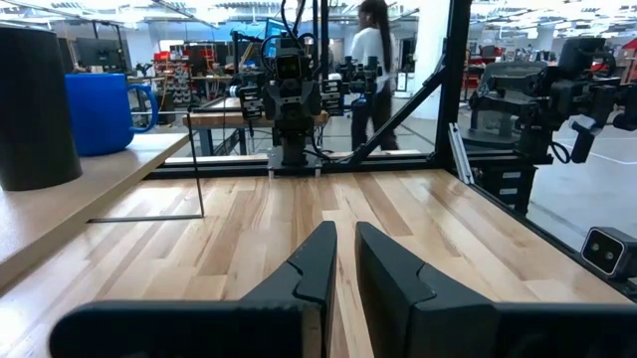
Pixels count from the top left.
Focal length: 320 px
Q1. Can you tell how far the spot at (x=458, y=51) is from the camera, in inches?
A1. 27.3

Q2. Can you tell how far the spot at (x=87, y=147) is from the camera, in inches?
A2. 15.0

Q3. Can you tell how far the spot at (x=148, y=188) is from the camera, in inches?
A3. 27.4

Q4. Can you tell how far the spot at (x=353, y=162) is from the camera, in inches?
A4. 30.6

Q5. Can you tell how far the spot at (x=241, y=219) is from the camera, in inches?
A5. 21.9

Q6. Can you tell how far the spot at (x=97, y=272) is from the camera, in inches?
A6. 16.5

